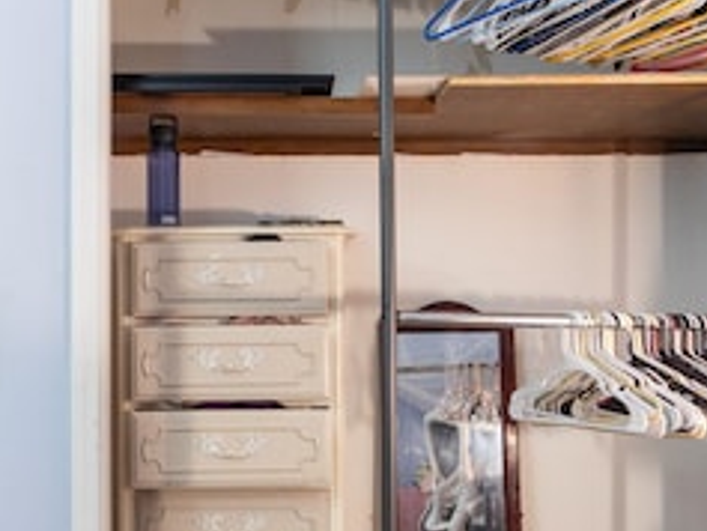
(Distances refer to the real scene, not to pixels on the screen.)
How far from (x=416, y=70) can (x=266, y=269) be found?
886mm

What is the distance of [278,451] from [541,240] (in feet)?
3.53

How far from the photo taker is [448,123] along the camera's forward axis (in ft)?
8.51

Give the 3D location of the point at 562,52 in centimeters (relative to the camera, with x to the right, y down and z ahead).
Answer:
(41, -42, 201)

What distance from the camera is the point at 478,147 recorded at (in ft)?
9.30

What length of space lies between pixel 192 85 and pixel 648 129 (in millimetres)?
1241

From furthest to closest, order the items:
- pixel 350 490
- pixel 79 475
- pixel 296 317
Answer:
pixel 350 490, pixel 296 317, pixel 79 475

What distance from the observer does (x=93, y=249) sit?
1.96m

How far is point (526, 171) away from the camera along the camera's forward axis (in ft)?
9.44

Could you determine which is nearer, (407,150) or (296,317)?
(296,317)

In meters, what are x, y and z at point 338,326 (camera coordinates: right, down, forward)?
(-0.04, 0.15, 2.30)

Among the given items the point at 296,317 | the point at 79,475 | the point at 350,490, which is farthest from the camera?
the point at 350,490

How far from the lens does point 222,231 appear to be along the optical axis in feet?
7.47

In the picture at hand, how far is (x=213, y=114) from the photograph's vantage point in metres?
2.44

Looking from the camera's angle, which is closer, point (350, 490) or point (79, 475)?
point (79, 475)

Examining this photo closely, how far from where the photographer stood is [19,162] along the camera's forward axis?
1972 millimetres

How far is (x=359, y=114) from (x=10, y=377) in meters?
1.09

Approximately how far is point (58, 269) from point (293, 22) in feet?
4.02

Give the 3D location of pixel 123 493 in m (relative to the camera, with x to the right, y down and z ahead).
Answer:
(-0.55, 0.54, 2.20)

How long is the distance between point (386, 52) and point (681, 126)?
47.4 inches

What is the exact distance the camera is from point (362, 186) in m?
2.82

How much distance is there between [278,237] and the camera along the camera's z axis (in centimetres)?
230
